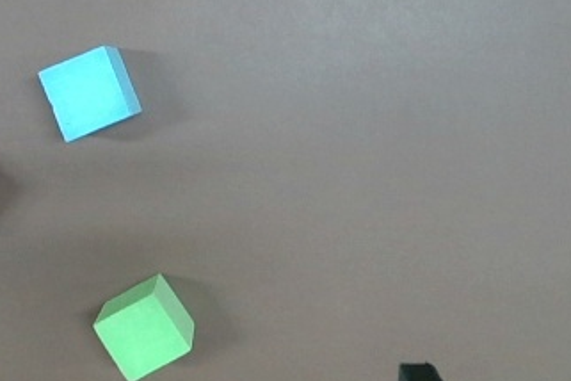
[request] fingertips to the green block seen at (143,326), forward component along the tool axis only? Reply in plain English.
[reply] To be level with the green block seen at (143,326), the gripper must still advance 39.2cm.
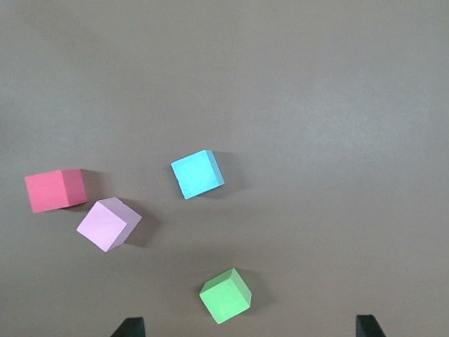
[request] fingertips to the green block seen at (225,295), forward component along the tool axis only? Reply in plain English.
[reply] To be level with the green block seen at (225,295), the gripper must still advance 39.5cm.
